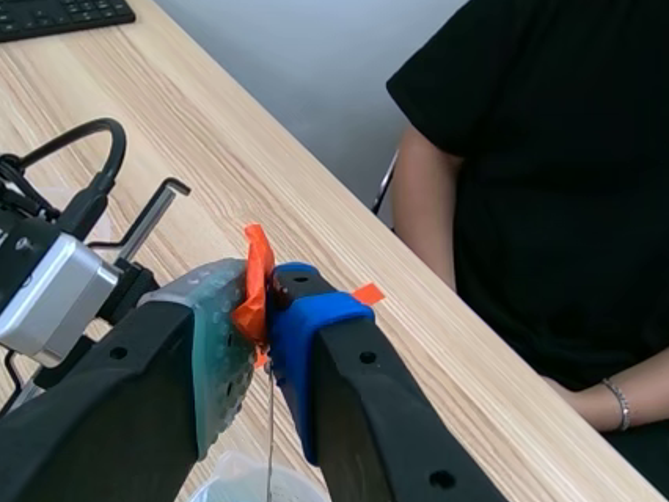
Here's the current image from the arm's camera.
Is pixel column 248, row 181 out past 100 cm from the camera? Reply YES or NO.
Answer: NO.
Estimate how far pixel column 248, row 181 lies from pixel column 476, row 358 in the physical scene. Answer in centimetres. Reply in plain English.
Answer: Best guess: 28.4 cm.
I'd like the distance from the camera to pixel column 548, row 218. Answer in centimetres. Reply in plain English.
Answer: The camera is 68.0 cm from pixel column 548, row 218.
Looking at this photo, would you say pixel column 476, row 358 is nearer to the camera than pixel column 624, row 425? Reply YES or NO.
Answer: YES.
